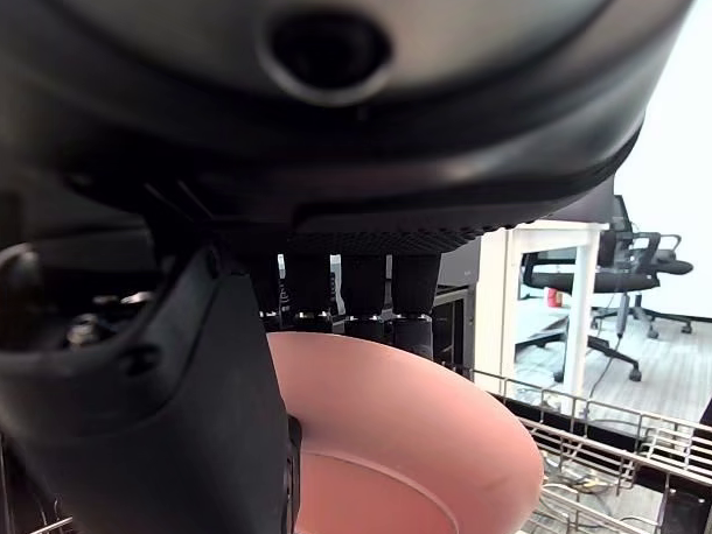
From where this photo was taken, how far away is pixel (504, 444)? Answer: 109mm
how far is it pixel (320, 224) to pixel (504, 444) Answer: 91mm
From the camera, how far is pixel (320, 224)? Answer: 74mm
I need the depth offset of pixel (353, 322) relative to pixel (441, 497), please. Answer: 42mm
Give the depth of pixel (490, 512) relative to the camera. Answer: 108mm
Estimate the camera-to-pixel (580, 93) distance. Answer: 49mm
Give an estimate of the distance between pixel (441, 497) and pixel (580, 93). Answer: 111mm
